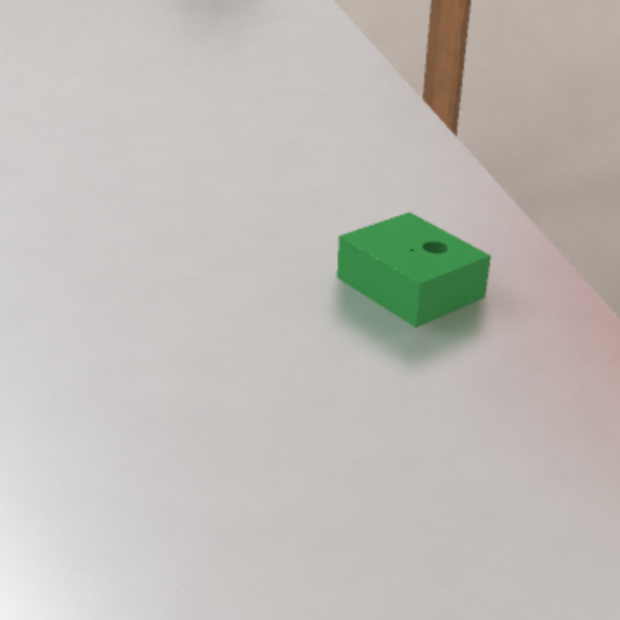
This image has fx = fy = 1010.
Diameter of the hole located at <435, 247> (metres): 0.024 m
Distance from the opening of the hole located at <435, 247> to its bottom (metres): 0.012 m
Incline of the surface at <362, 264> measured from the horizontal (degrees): 90 degrees
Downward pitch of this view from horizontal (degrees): 31 degrees
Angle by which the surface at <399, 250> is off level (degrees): 0 degrees
